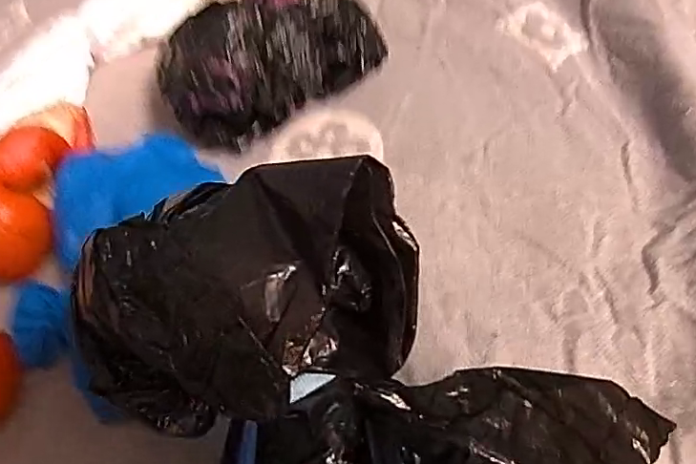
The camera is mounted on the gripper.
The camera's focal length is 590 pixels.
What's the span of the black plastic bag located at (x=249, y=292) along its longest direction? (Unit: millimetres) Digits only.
83
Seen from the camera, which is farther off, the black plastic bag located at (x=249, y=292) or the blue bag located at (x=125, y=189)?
blue bag
